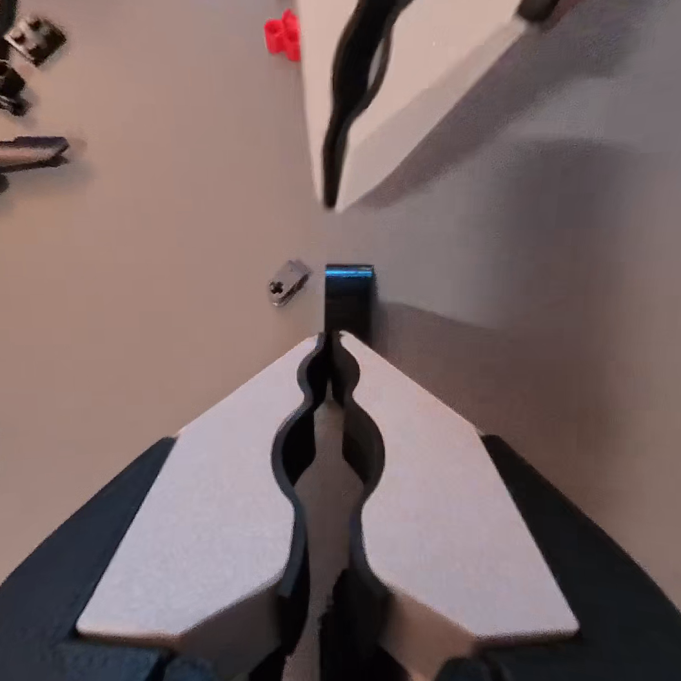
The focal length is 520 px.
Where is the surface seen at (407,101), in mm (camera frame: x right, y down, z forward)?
(15, -53, 123)

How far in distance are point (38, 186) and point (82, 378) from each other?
0.074 m

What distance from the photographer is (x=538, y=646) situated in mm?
60

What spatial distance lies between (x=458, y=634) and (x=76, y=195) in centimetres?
19.3

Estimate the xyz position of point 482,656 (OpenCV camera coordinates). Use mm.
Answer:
(17, 38, 59)

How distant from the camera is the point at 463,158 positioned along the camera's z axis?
197 mm

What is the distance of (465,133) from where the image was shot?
0.200m

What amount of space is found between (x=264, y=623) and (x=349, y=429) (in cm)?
4.4

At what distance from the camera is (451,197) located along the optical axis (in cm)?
19.3

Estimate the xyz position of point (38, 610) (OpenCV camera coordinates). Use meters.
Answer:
(-0.038, 0.034, 0.062)

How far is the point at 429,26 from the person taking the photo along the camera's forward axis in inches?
4.52

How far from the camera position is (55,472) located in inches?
6.47

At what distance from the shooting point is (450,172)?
19.6 cm

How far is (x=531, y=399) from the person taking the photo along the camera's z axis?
0.173 m

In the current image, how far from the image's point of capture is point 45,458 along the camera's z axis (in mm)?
166
